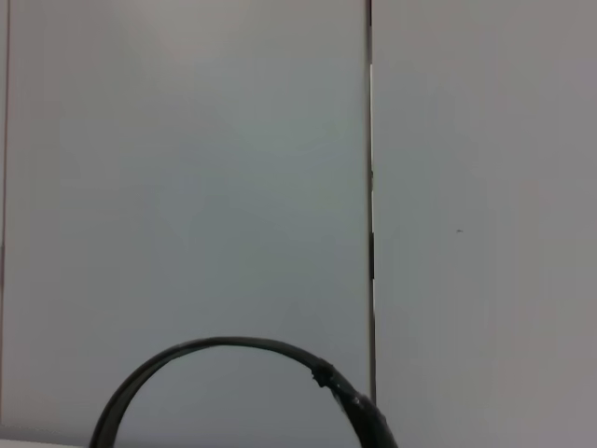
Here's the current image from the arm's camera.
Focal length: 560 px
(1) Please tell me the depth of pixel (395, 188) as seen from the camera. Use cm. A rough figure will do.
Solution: 51
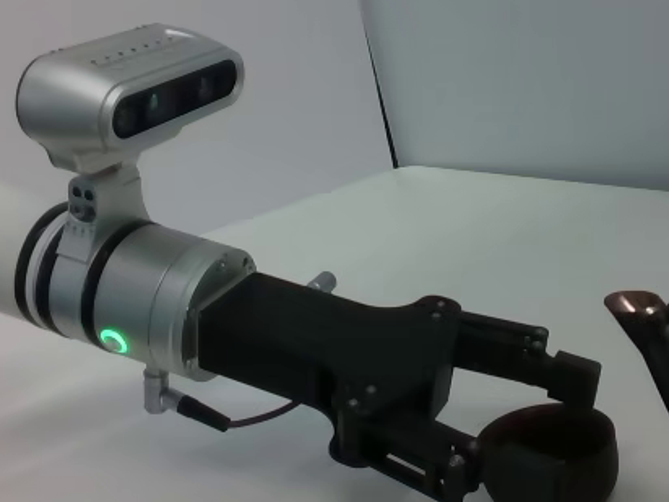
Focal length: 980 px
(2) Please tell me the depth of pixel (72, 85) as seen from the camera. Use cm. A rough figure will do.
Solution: 36
